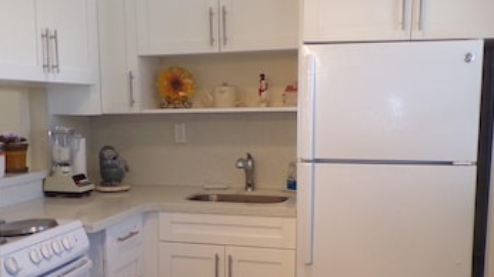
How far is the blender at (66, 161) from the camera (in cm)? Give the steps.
Edge pixels: (69, 127), (69, 195)
Real span ≈ 36.7 cm
Apparent span = 195 - 127 = 68 px
Focal length ≈ 550 px
Distance = focal length × real span / apparent span = 550 × 36.7 / 68 = 296.8 cm
